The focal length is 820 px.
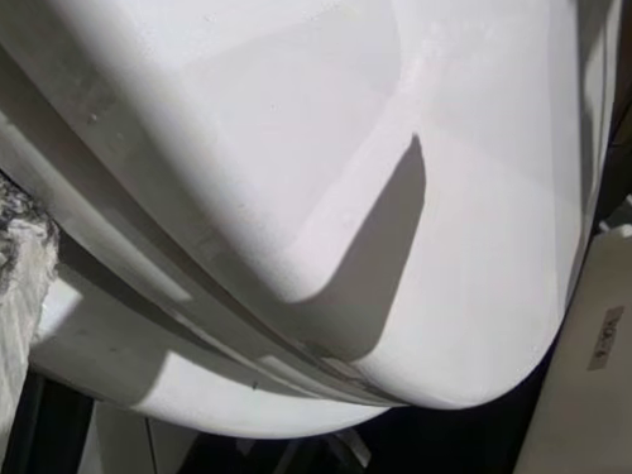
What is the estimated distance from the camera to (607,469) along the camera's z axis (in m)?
0.33

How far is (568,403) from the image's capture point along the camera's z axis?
37.2cm

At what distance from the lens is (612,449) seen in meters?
0.34

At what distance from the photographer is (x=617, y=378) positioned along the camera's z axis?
367 millimetres
